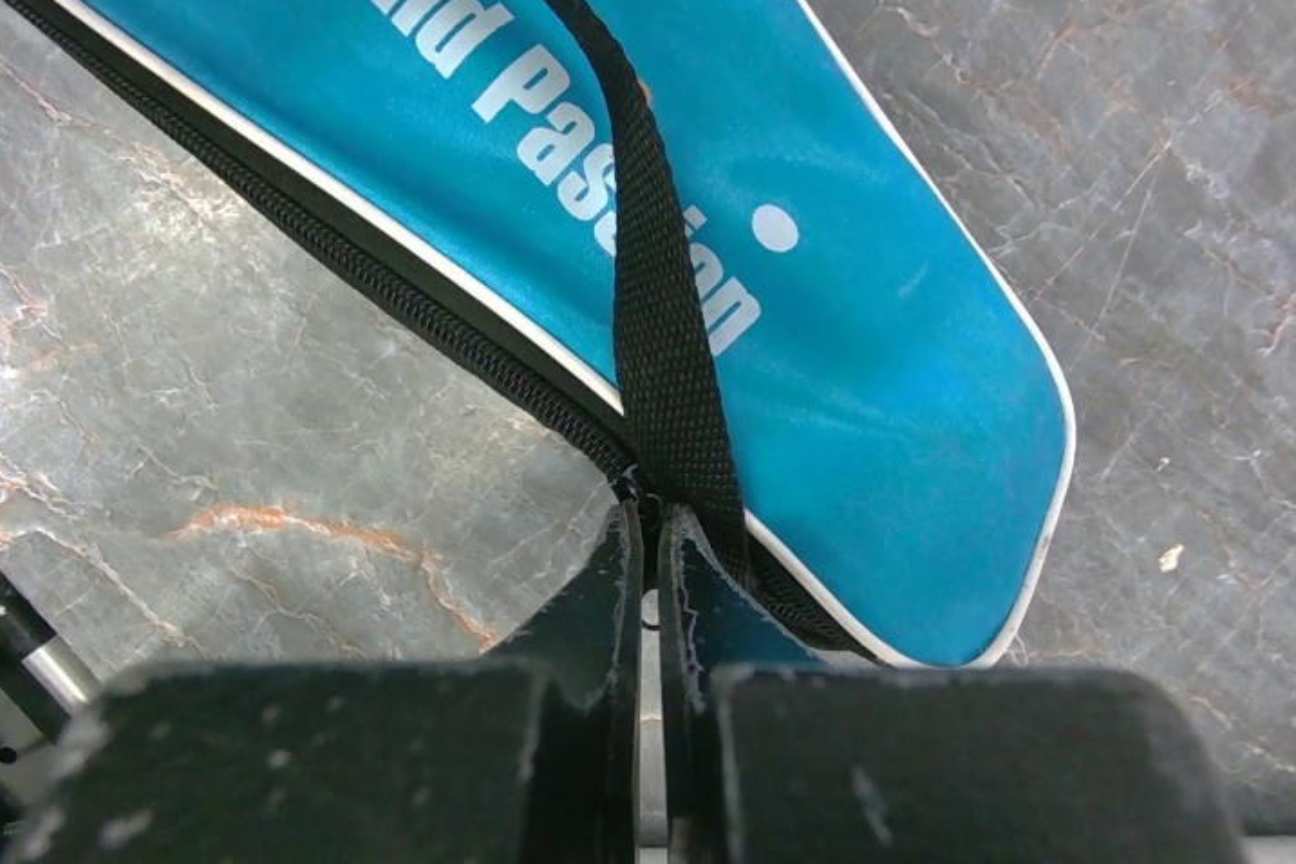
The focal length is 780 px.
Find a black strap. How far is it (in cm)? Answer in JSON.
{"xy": [669, 389], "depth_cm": 14.0}
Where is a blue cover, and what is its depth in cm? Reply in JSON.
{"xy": [420, 96], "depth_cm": 14.6}
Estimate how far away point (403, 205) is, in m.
0.143
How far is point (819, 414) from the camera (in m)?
0.155
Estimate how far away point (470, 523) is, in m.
0.255
